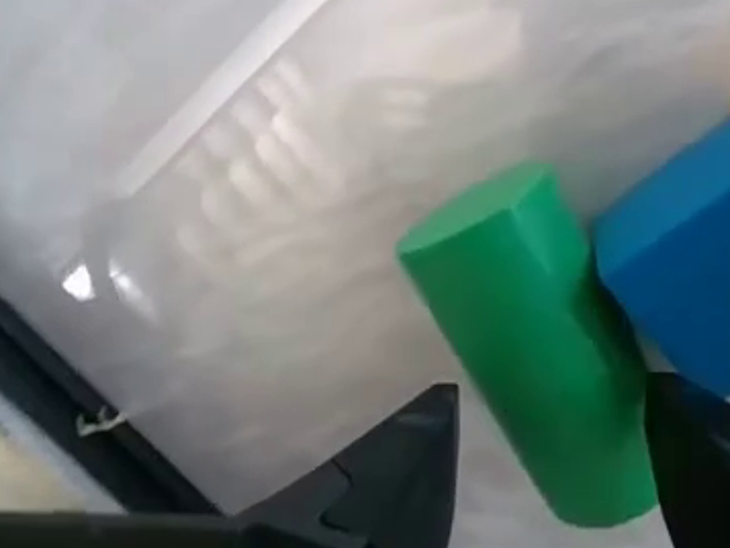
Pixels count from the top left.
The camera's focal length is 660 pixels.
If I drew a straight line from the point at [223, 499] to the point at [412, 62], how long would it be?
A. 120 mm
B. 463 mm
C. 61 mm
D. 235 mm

A

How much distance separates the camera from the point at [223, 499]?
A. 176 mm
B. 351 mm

A

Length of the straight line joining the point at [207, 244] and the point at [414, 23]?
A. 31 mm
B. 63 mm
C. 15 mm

B

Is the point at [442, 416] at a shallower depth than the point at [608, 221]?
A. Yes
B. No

A

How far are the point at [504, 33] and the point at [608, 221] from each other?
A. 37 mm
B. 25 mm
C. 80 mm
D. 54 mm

A

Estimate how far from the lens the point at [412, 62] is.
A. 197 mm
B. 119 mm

B

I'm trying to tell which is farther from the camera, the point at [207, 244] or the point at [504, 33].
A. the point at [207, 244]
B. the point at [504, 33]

A

